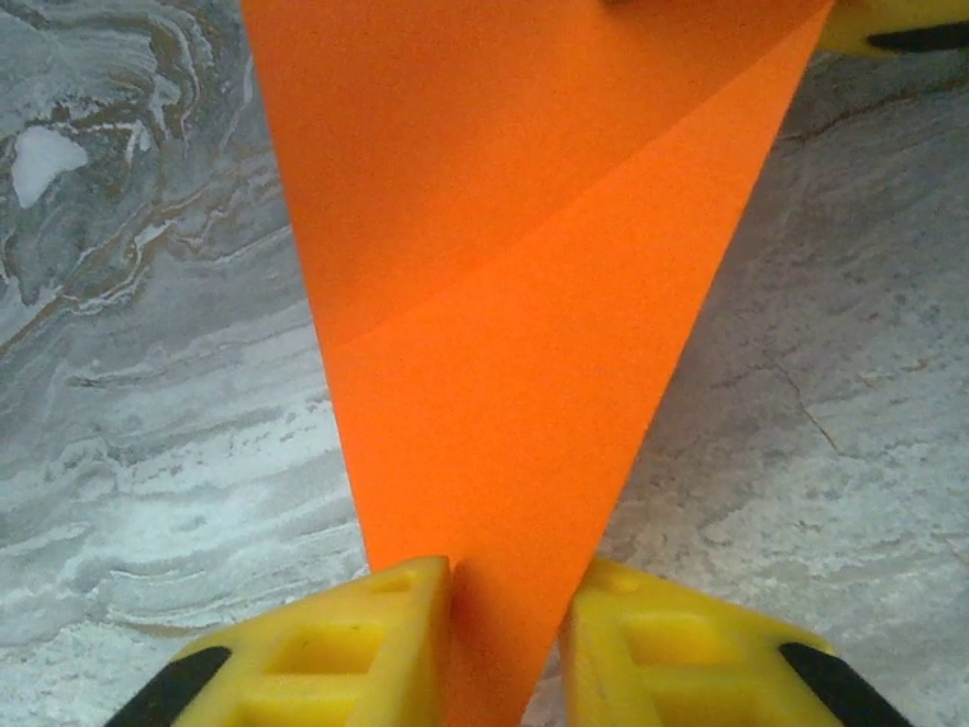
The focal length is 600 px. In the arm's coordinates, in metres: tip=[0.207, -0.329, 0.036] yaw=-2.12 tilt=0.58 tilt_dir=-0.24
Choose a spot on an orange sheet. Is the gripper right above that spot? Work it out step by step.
Orange sheet: pixel (520, 177)
Going straight down, the gripper lands at: (500, 588)
Gap right in the image ≈ 0.003 m
Gap up in the image ≈ 0.068 m
Image right, in the arm's axes = (cos(yaw), sin(yaw)) = (cos(-2.12), sin(-2.12)) = (-0.522, -0.853)
Image up, in the arm's axes = (-sin(yaw), cos(yaw)) = (0.853, -0.522)
Move = gap right · image right + gap up · image up = 0.003 · (-0.522, -0.853) + 0.068 · (0.853, -0.522) = (0.056, -0.038) m
Target = tip + move = (0.207, -0.329) + (0.056, -0.038) = (0.263, -0.367) m
Length of the move = √(0.056² + (-0.038)²) = 0.068 m
Lined up (within 0.02 m)? 0.068 ≥ 0.02, so no
